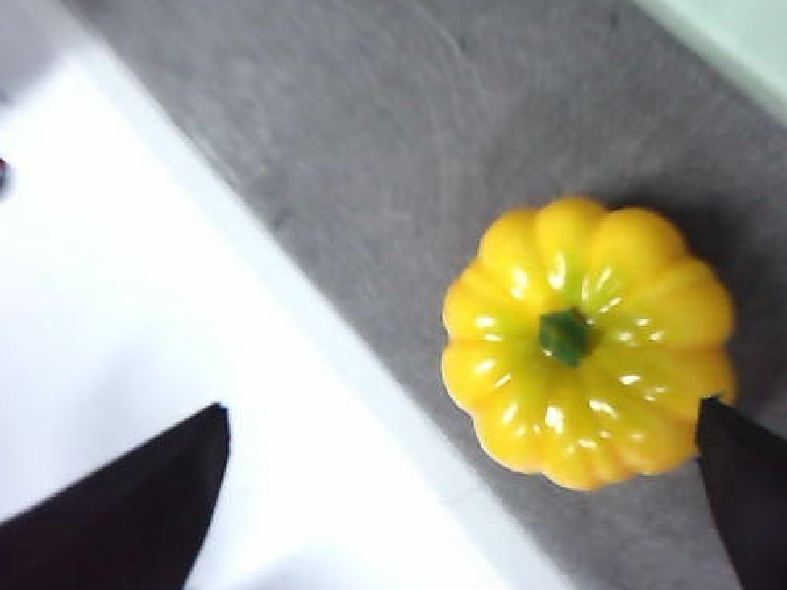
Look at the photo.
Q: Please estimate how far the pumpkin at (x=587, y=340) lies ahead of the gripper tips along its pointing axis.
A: 6.0 centimetres
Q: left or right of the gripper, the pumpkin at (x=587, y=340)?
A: Right
